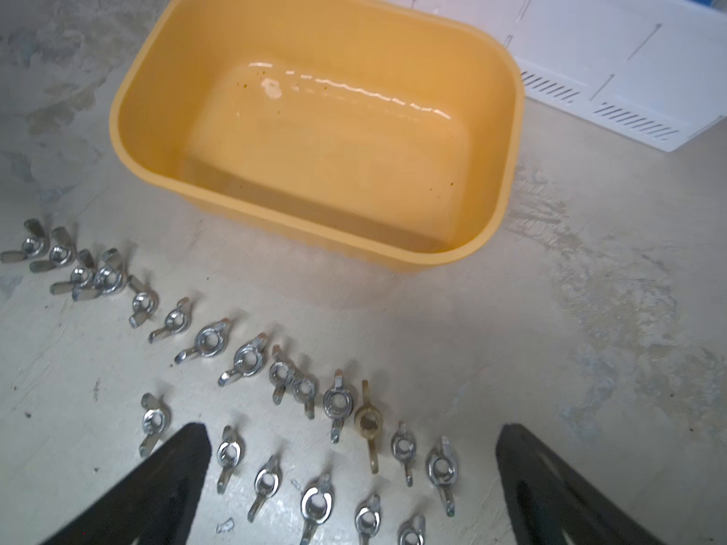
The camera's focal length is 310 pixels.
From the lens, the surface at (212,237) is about 24.0 cm away.
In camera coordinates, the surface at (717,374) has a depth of 23.3 cm.
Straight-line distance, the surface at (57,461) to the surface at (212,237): 17.0 cm.
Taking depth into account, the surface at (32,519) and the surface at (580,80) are 48.4 cm apart.
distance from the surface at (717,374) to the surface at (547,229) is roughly 15.1 cm
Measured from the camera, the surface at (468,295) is 23.6 cm away.
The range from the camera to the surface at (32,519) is 18.7 cm.
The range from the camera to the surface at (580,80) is 25.1 cm.
